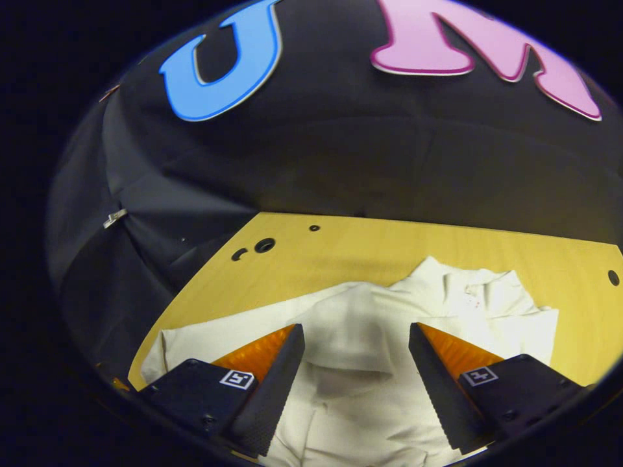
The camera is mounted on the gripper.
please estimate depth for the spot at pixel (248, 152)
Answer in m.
About 0.379 m.
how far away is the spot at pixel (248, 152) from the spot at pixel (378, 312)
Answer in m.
About 0.393 m.
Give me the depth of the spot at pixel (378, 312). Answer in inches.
About 9.7 in.
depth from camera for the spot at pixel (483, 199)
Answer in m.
About 0.270 m.
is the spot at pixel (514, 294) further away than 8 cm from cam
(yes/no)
Yes.
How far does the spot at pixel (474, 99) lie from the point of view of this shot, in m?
About 0.145 m.
